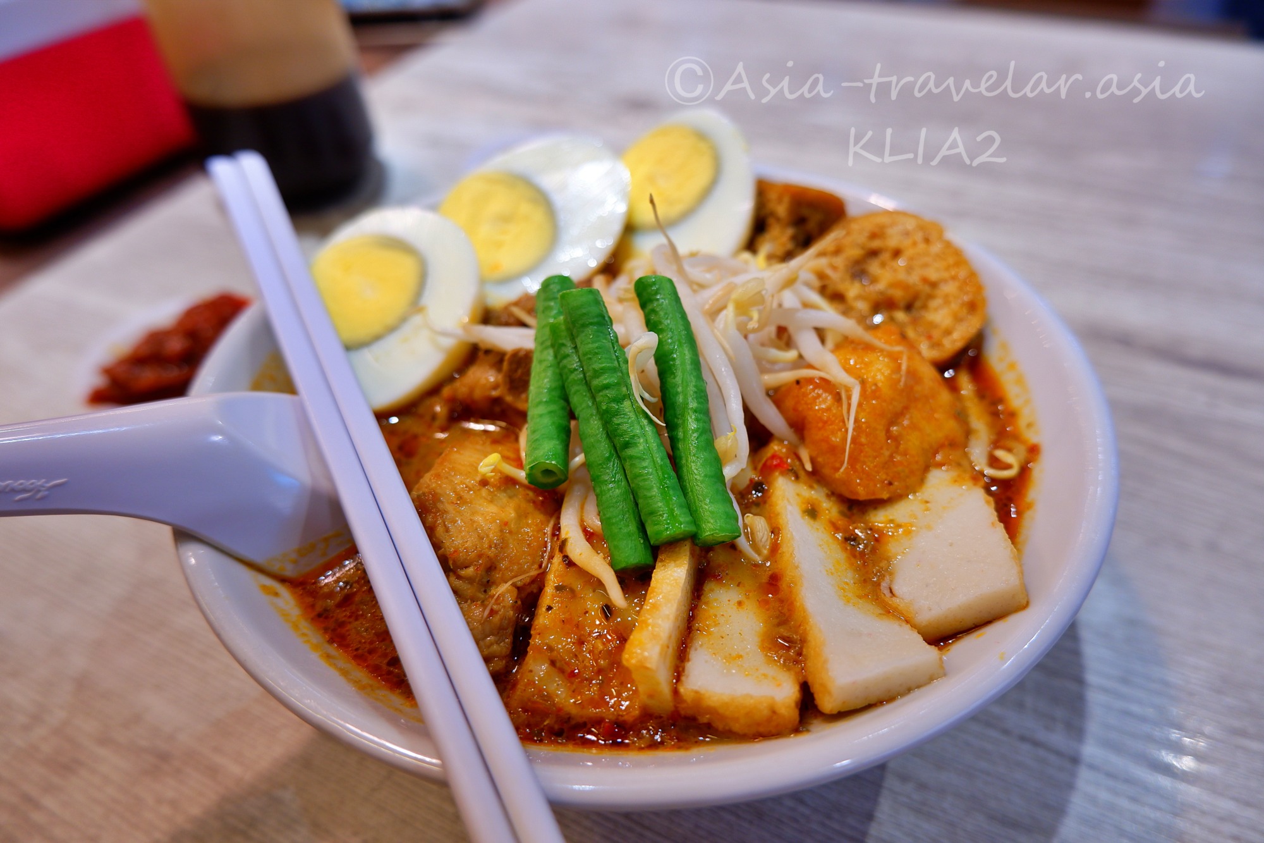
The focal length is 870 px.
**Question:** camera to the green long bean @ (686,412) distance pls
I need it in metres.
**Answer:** 0.162 m

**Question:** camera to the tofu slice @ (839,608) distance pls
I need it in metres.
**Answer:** 0.147 m

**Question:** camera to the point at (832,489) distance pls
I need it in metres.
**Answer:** 0.172 m

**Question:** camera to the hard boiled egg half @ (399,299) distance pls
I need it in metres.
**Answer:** 0.218 m

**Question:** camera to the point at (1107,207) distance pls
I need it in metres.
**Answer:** 0.302 m

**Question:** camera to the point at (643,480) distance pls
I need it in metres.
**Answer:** 0.154 m

